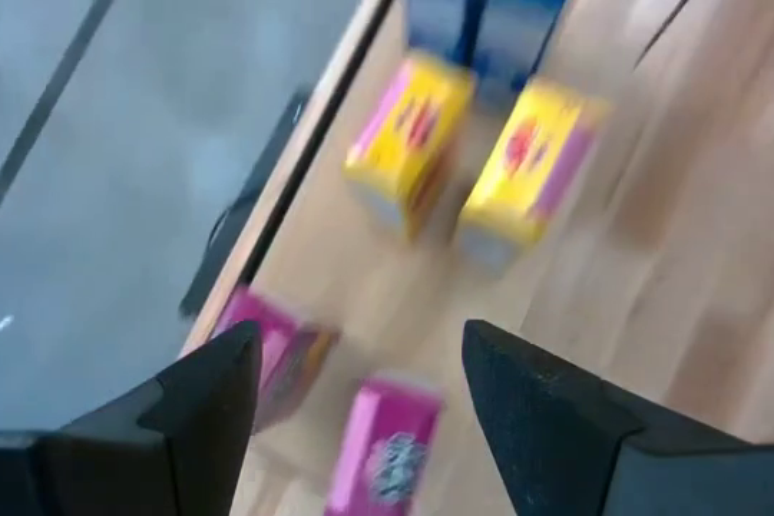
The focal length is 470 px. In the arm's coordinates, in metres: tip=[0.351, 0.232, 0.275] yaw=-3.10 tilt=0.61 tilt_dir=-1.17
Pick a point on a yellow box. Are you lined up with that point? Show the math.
Yellow box: at (396, 159)
Where the gripper would land, going straight down: (422, 357)
Gap right in the image ≈ -0.002 m
Gap up in the image ≈ 0.095 m
Image right, in the arm's axes = (cos(yaw), sin(yaw)) = (cos(-3.10), sin(-3.10)) = (-0.999, -0.042)
Image up, in the arm's axes = (-sin(yaw), cos(yaw)) = (0.042, -0.999)
Move = gap right * image right + gap up * image up = -0.002 * (-0.999, -0.042) + 0.095 * (0.042, -0.999) = (0.006, -0.095) m
Goal = tip + move = (0.351, 0.232) + (0.006, -0.095) = (0.357, 0.137) m
Length of the move = sqrt(0.006^2 + (-0.095)^2) = 0.095 m
Lined up (within 0.02 m)? 0.095 >= 0.02, so no
